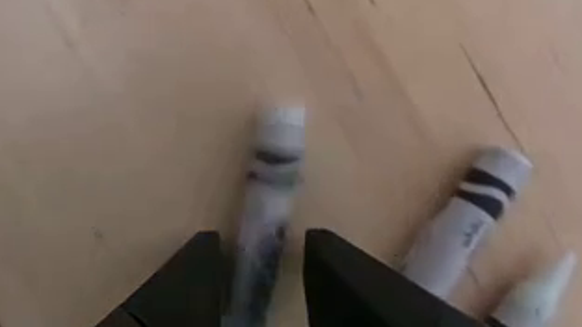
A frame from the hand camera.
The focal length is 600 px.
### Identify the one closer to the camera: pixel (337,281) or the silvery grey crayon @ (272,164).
pixel (337,281)

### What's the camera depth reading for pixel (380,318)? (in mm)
76 millimeters

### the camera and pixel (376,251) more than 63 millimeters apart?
yep

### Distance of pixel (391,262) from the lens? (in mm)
117 millimeters

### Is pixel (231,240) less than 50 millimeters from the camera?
nope

